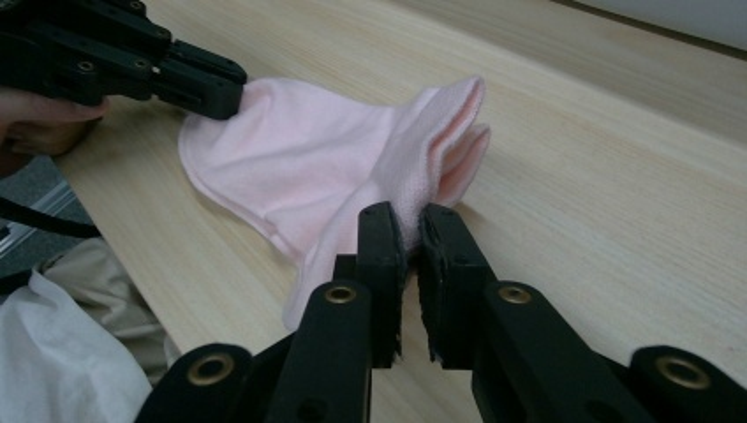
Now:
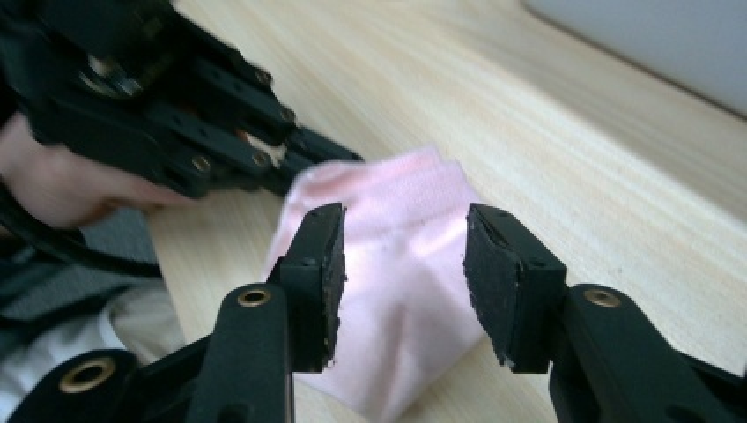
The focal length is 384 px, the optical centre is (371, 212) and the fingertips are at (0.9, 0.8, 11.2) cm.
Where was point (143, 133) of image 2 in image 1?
[25, 39]
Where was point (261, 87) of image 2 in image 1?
[134, 12]
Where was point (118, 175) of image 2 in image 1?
[14, 94]
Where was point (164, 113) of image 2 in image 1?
[45, 28]
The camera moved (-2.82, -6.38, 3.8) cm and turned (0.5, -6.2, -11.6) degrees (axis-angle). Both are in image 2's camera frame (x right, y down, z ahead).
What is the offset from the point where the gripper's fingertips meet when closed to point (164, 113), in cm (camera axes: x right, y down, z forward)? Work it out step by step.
In image 1: (45, 28)
Lens distortion: small
Corrected for the turn = (45, 28) rotated by (-0.5, 6.2, 11.6) degrees = (150, -7)
Disparity in y = -7 - 113 = -120 px
Pixels from centre = -7 - 212 = -219 px
Depth = (focal length * move down - pixels from centre * move ahead) / disparity = (384 * (-6.38) - (-219) * 3.8) / (-120) = (-2449.92 - (-832.2)) / (-120) = -1617.72 / (-120) = 13.5 cm
Right of the camera = (x - centre x) * depth / focal length = (164 - 371) * 13.5 / 384 = -7.3 cm
Down from the camera = (y - centre y) * depth / focal length = (113 - 212) * 13.5 / 384 = -3.5 cm
From the fingertips = (right, down, depth) - fingertips = (-7.3, -3.5, 13.5) - (0.9, 0.8, 11.2) = (-8.2, -4.3, 2.3) cm
Between the fingers? no
